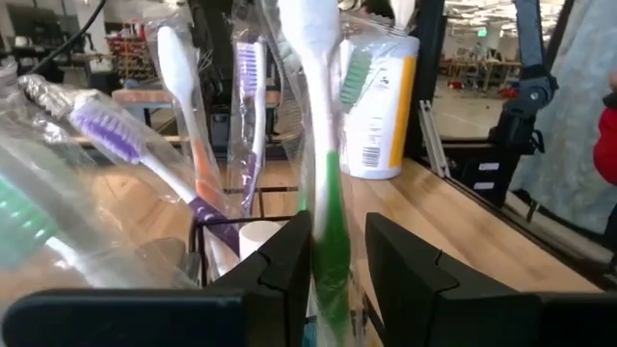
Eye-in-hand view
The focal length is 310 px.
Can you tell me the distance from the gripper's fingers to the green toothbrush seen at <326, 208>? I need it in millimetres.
approximately 13 millimetres
